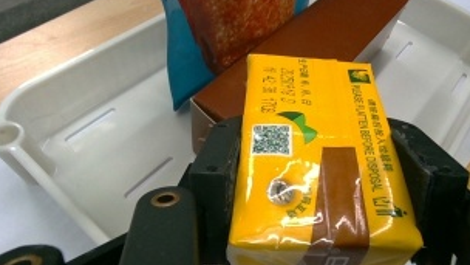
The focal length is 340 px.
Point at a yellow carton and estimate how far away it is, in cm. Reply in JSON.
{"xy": [325, 237], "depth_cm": 6.6}
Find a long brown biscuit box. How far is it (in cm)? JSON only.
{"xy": [340, 30], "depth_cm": 21.7}
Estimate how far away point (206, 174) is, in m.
0.07
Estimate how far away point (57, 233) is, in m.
0.18
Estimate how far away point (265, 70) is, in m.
0.10
